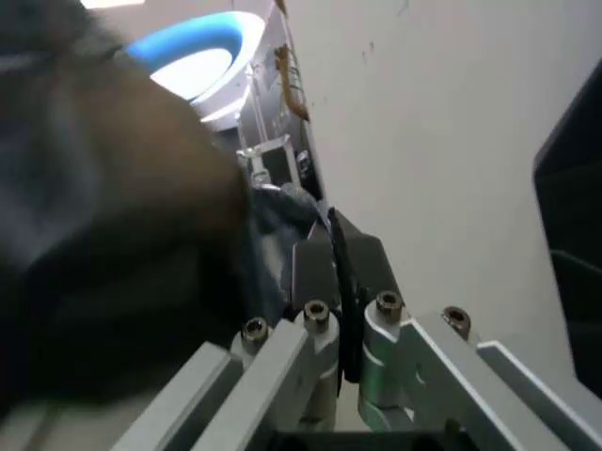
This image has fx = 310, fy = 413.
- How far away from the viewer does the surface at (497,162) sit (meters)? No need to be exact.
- 0.41 m.
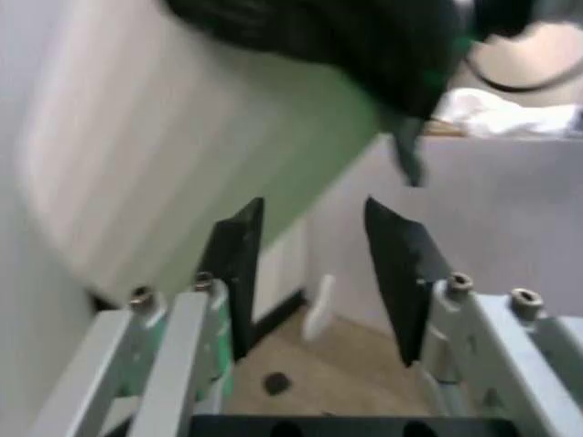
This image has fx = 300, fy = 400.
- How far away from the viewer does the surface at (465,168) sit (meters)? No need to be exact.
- 0.66 m.
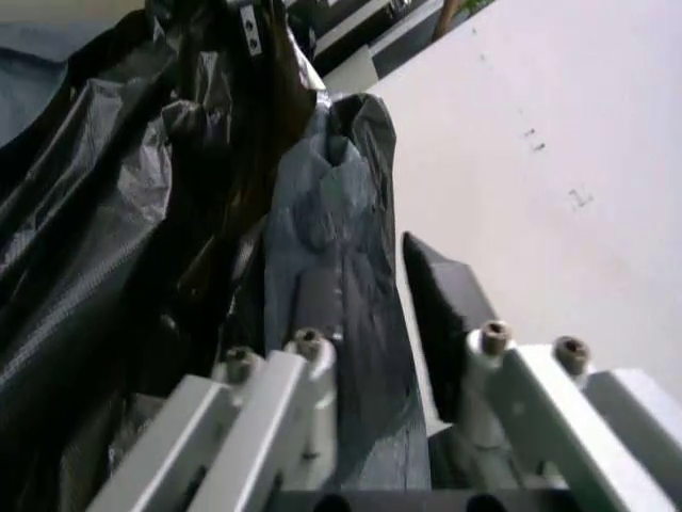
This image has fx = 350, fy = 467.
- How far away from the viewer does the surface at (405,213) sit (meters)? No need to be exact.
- 0.61 m.
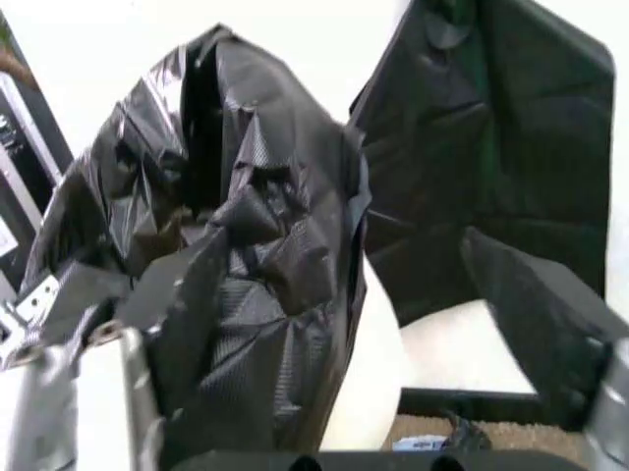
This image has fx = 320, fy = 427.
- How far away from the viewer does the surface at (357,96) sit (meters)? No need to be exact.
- 0.45 m.
